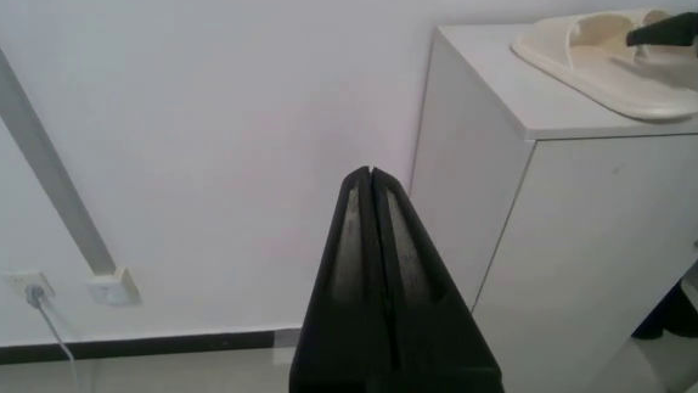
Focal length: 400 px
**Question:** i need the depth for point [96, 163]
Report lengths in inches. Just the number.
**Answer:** 25.7

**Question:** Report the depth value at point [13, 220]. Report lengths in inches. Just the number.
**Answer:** 27.6

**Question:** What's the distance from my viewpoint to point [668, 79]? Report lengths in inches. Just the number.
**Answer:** 14.5

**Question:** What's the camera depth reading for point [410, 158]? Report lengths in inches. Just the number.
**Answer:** 28.1

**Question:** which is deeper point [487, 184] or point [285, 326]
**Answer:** point [285, 326]

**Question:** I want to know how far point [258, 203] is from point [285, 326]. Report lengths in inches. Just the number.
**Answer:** 15.8

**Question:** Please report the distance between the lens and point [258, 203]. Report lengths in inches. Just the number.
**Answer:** 29.2

